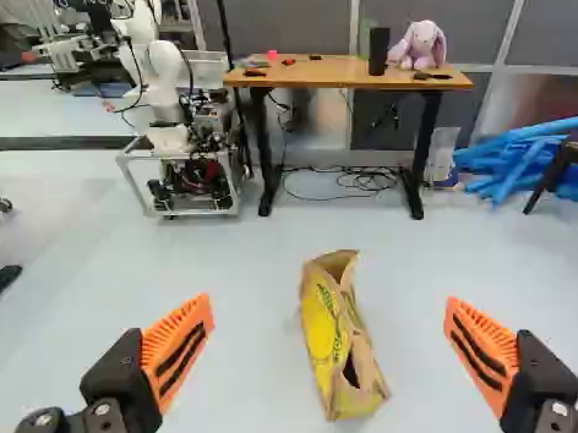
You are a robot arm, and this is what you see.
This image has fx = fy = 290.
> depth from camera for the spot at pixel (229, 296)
1.26 metres.
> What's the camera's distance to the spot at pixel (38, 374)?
1.07 metres.
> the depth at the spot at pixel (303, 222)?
1.63 metres.
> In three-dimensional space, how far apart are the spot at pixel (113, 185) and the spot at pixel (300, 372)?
1.81 metres.
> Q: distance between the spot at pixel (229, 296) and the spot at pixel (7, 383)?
0.78 metres.
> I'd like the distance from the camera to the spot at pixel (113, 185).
2.12 metres.
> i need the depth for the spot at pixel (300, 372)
0.96 metres.
